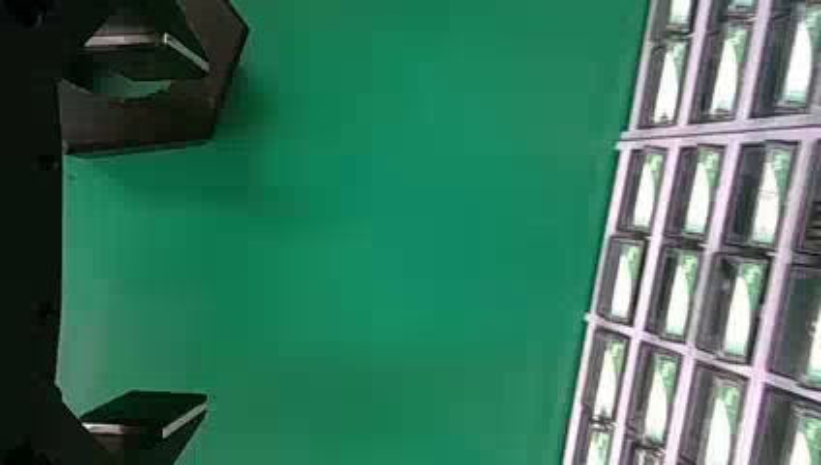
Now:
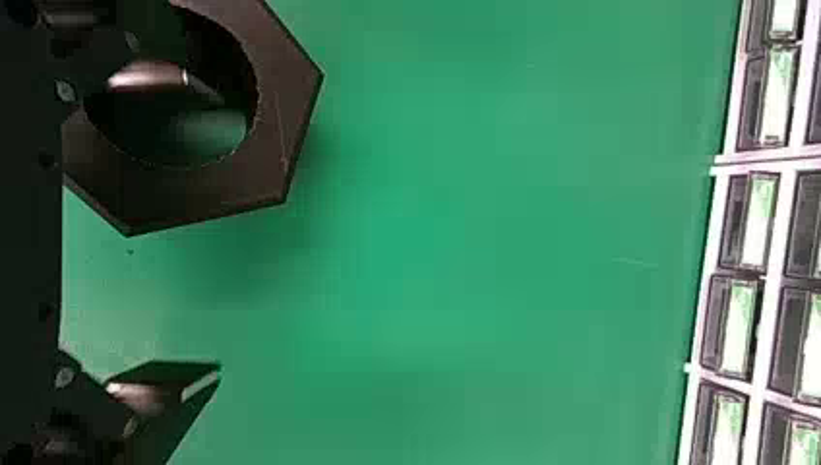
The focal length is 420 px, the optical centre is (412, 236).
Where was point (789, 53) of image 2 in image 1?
[681, 44]
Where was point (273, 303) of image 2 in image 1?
[210, 239]
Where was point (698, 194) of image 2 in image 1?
[604, 165]
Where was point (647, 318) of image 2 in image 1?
[554, 272]
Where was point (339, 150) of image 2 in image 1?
[276, 101]
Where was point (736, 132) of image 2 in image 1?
[639, 112]
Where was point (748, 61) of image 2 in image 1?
[653, 49]
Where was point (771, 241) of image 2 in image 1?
[657, 206]
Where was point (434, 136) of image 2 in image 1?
[367, 95]
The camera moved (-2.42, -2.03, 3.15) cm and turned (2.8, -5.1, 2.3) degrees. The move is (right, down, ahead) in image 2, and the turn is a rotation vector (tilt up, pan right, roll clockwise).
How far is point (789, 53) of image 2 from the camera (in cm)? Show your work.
Same point in image 1: (681, 44)
Lens distortion: small
Corrected for the turn = (681, 44) rotated by (-2.8, 5.1, -2.3) degrees = (722, 45)
Parallax in x = 722 − 789 = -67 px
Pixels from centre = 722 − 412 = 310 px
Depth = (focal length × move right − pixels from centre × move ahead) / parallax = (420 × (-2.42) − 310 × 3.15) / (-67) = (-1016.4 − 976.5) / (-67) = -1992.9 / (-67) = 29.7 cm
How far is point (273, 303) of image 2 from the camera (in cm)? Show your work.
Same point in image 1: (210, 239)
Lens distortion: small
Corrected for the turn = (210, 239) rotated by (-2.8, 5.1, -2.3) degrees = (255, 266)
Parallax in y = 266 − 303 = -37 px
Pixels from centre = 266 − 236 = 30 px
Depth = (focal length × move down − pixels from centre × move ahead) / parallax = (420 × (-2.03) − 30 × 3.15) / (-37) = (-852.6 − 94.5) / (-37) = -947.1 / (-37) = 25.6 cm
